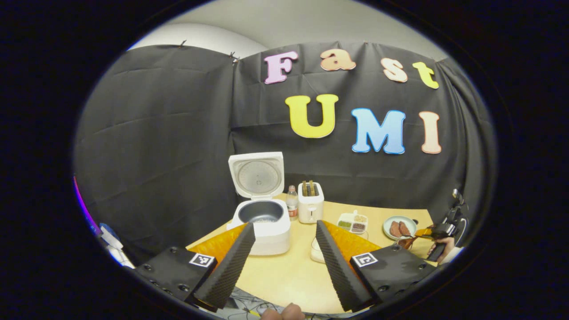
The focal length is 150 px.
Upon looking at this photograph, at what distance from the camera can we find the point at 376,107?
717mm

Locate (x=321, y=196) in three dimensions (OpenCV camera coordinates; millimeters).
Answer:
(194, 206, 709)

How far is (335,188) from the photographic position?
0.985m

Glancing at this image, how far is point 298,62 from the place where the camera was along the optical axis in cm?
86.1

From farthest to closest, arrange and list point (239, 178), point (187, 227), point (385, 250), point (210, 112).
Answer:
point (210, 112)
point (187, 227)
point (239, 178)
point (385, 250)

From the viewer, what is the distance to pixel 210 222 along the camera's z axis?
98.6cm

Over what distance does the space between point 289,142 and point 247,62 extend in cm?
107.2

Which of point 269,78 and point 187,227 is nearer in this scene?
point 187,227

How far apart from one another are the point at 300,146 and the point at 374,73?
0.839m

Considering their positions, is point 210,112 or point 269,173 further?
point 210,112

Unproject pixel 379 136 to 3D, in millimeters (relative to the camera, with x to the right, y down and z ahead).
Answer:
(610, -187, 757)

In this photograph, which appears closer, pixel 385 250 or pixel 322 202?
pixel 385 250

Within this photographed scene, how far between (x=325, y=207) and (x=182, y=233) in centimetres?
107.1

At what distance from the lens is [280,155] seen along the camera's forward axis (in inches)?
25.39

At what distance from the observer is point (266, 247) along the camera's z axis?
0.459 m

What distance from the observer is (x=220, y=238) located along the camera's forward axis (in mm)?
103

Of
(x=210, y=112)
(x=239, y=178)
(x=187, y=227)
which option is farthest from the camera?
(x=210, y=112)

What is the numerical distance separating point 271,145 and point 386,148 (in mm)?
841

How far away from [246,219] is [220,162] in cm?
66.9

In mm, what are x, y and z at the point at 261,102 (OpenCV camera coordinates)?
(-195, -557, 1072)

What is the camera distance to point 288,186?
114.6 cm

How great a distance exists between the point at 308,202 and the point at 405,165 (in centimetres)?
72.7

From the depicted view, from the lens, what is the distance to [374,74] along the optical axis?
639 millimetres
